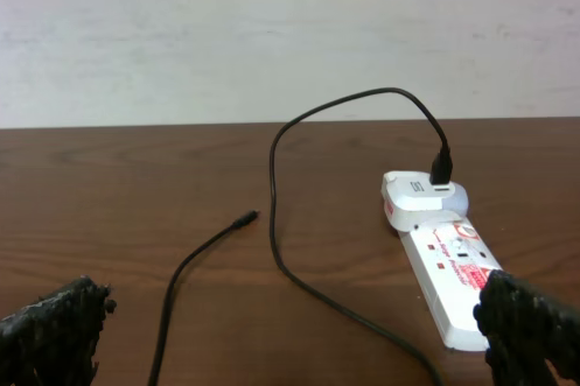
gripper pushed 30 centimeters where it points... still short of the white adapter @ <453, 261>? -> No
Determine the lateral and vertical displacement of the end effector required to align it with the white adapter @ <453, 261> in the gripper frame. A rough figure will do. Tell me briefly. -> The gripper should go 5 inches right and 5 inches down.
